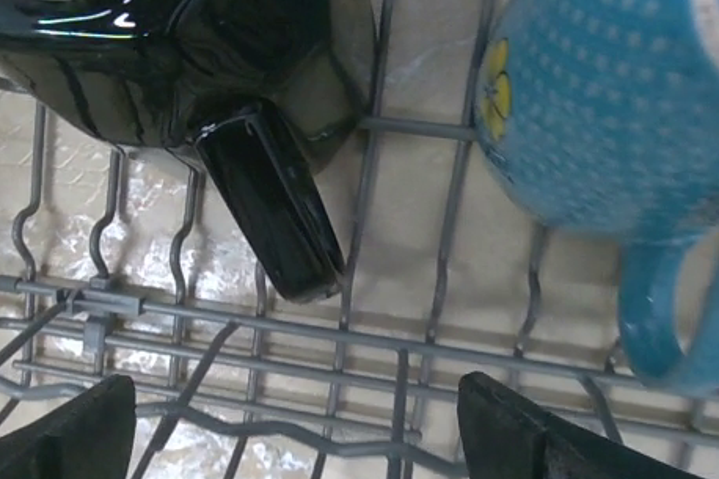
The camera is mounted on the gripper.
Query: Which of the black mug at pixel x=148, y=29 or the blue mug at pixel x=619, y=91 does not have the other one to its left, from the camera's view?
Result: the black mug
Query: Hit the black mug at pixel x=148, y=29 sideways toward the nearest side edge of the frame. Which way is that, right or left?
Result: left
